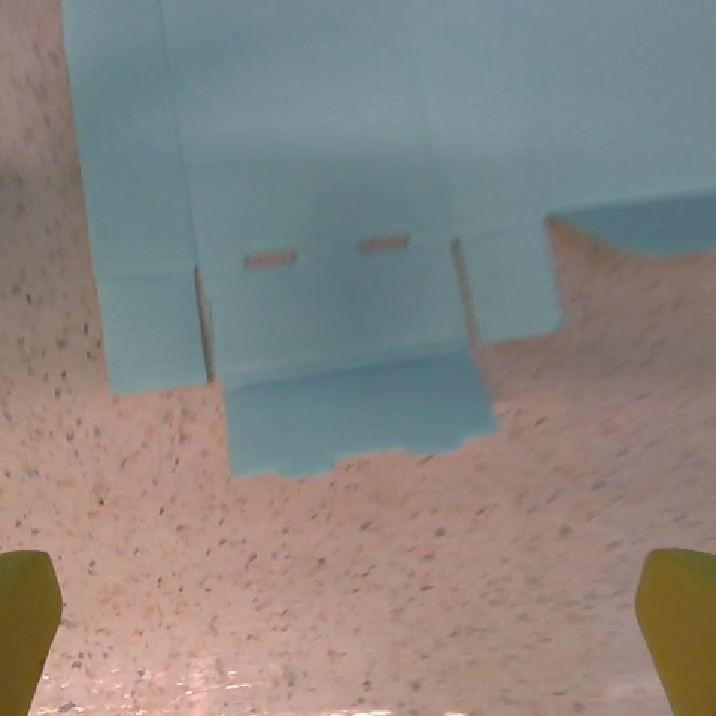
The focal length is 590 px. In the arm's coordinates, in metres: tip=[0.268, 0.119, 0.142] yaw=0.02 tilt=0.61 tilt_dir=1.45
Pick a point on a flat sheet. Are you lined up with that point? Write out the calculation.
Flat sheet: pixel (336, 224)
Where the gripper would land, going straight down: (311, 504)
Error right in the image ≈ 0.009 m
Error up in the image ≈ 0.110 m
Image right, in the arm's axes = (cos(yaw), sin(yaw)) = (cos(0.02), sin(0.02)) = (1.000, 0.020)
Image up, in the arm's axes = (-sin(yaw), cos(yaw)) = (-0.020, 1.000)
Move = error right · image right + error up · image up = 0.009 · (1.000, 0.020) + 0.110 · (-0.020, 1.000) = (0.007, 0.110) m
New position = tip + move = (0.268, 0.119) + (0.007, 0.110) = (0.275, 0.229) m
Length of the move = √(0.007² + 0.110²) = 0.110 m
Lined up (within 0.02 m)? 0.110 ≥ 0.02, so no
